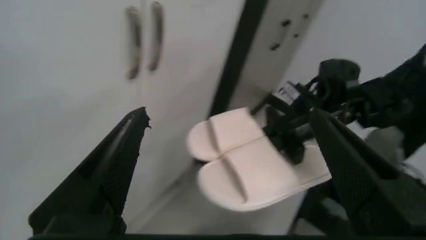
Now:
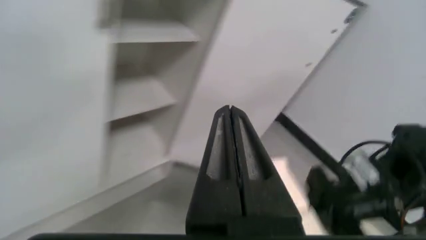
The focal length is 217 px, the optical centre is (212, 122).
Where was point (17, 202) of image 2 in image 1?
out of view
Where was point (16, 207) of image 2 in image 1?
out of view
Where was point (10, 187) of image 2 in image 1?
out of view
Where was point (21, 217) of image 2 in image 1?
out of view
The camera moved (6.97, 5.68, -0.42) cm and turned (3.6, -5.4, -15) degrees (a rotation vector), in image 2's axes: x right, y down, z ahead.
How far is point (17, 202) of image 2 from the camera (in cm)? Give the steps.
Match in image 1: out of view, so can't triangulate
Depth by eye ~ 33.7 cm
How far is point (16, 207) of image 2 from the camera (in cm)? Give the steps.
Match in image 1: out of view, so can't triangulate
Depth by eye ~ 34.2 cm
